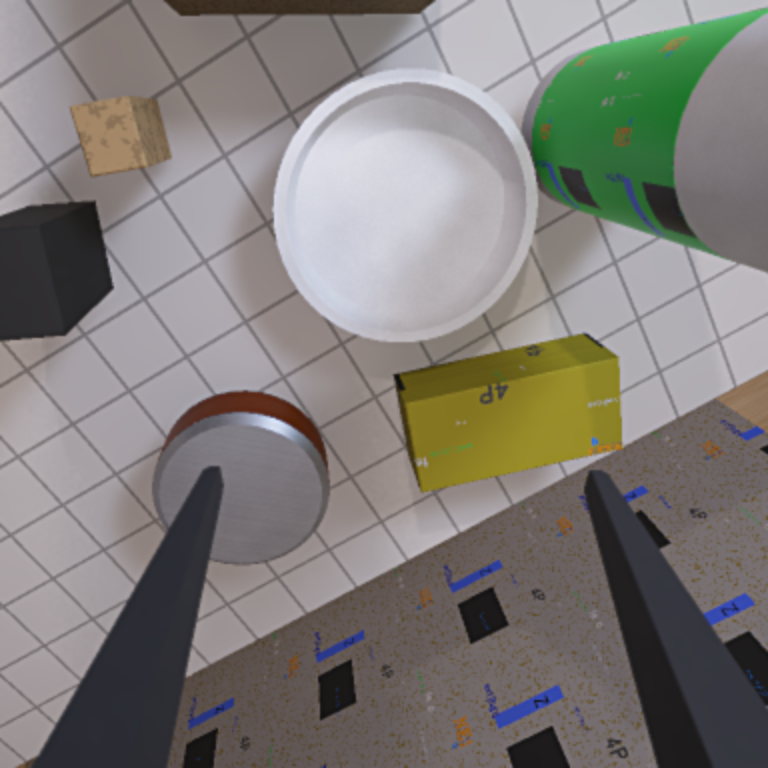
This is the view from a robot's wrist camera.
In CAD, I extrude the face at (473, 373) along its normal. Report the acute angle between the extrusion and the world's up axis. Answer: Approximately 90 deg
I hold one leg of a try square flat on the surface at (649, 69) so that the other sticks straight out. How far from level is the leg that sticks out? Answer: Approximately 0 deg
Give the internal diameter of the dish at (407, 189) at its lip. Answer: Approximately 10 cm
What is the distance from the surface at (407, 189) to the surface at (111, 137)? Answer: Approximately 13 cm
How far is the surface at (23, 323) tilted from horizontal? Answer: Approximately 0 deg
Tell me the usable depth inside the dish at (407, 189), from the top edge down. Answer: Approximately 2 cm
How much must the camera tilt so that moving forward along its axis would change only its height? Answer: Approximately 23 deg
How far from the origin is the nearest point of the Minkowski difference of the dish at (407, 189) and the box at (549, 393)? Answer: Approximately 2 cm
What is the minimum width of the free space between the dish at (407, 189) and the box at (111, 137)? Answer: Approximately 5 cm
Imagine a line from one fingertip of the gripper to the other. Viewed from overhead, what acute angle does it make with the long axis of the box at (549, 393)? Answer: Approximately 11 deg
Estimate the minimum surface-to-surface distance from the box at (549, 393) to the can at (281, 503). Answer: Approximately 4 cm
